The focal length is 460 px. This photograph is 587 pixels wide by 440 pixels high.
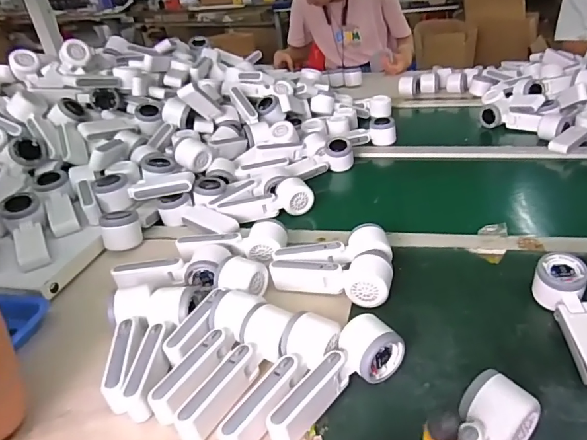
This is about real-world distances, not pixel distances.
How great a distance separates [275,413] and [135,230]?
0.45m

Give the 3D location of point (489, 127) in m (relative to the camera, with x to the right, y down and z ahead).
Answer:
(0.483, -0.228, 1.061)

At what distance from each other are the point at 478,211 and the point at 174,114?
2.472 ft

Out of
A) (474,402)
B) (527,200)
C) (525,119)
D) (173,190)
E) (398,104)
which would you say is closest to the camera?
(474,402)

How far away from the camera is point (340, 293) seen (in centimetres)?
61.4

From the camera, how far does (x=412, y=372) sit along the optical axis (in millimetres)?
506

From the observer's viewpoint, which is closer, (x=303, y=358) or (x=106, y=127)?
(x=303, y=358)

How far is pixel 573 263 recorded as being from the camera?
53.1 cm

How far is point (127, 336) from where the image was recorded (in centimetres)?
57.0

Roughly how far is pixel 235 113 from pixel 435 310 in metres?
0.69

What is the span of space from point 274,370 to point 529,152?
0.74 metres

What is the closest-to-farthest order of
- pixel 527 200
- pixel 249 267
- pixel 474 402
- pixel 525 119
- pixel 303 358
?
pixel 474 402 → pixel 303 358 → pixel 249 267 → pixel 525 119 → pixel 527 200

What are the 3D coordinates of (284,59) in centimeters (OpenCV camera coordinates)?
(-2.9, -62.5, 176.8)

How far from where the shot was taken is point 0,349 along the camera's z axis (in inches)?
21.11

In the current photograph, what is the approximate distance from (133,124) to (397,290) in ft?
2.28

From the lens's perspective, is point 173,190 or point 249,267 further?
point 173,190

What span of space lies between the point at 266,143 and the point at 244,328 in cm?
52.6

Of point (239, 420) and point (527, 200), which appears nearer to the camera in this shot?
point (239, 420)

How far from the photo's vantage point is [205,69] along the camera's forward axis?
1.23 metres

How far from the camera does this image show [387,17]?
1680 mm

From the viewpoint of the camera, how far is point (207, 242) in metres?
0.71

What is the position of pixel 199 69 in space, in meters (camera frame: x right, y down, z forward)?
(-0.238, -0.392, 1.202)

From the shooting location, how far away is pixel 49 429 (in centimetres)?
52.8
